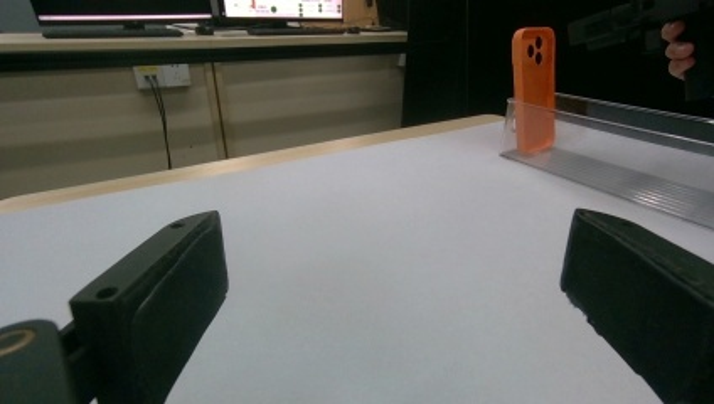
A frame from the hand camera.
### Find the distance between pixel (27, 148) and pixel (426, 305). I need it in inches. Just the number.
54.4

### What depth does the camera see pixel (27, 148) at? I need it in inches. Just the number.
43.5

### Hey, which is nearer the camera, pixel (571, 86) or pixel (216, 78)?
pixel (571, 86)

